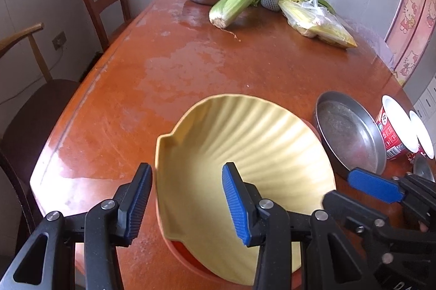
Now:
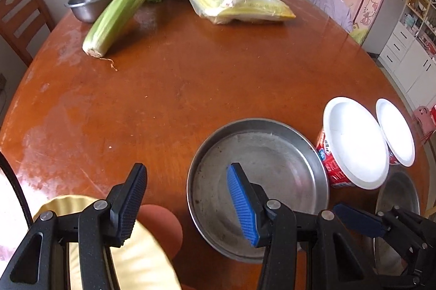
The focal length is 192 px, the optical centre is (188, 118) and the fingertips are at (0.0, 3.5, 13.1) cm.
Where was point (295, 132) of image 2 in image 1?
[364, 110]
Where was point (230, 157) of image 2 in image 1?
[328, 115]
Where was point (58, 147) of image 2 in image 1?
[193, 75]
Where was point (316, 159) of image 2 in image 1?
[376, 129]
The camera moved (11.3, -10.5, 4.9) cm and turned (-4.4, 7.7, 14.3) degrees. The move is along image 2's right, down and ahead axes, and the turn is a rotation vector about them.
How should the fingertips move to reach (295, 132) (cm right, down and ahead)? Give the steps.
In image 1: (364, 110)
Lens distortion: too large to triangulate
Depth ≈ 17.6 cm
Right of the camera ≈ 11.0 cm
Down from the camera ≈ 1.5 cm
Offset = (right, down, depth) - fingertips = (11.0, 1.5, 17.6) - (0.0, 3.5, 13.1) = (11.0, -2.0, 4.5) cm
Would the fingertips close on that exact spot? no
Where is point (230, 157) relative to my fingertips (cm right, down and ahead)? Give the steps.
In image 1: (328, 115)
Lens distortion: too large to triangulate
Depth ≈ 18.4 cm
Right of the camera ≈ 4.2 cm
Down from the camera ≈ 3.8 cm
Offset = (right, down, depth) - fingertips = (4.2, 3.8, 18.4) - (0.0, 3.5, 13.1) = (4.2, 0.3, 5.3) cm
Would the fingertips close on that exact spot? no
